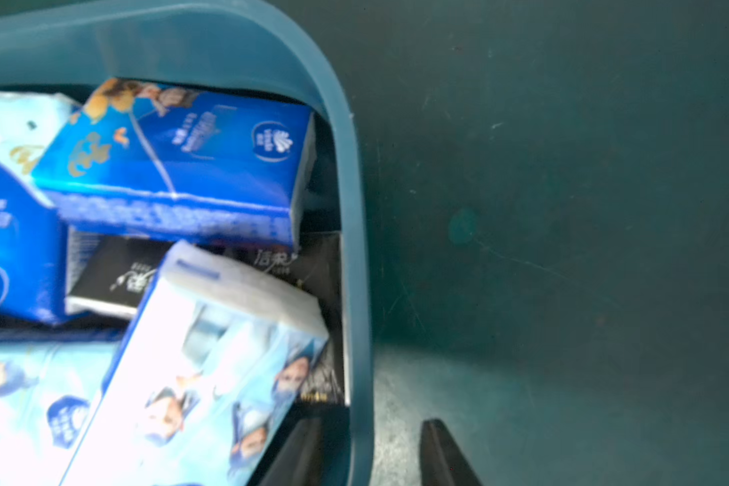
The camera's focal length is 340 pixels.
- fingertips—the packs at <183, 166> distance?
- Roughly 93 mm.
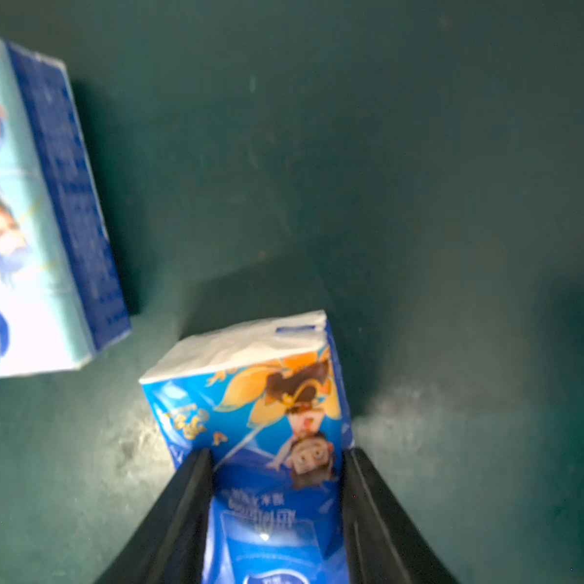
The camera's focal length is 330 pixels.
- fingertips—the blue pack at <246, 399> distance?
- Roughly 31 mm.
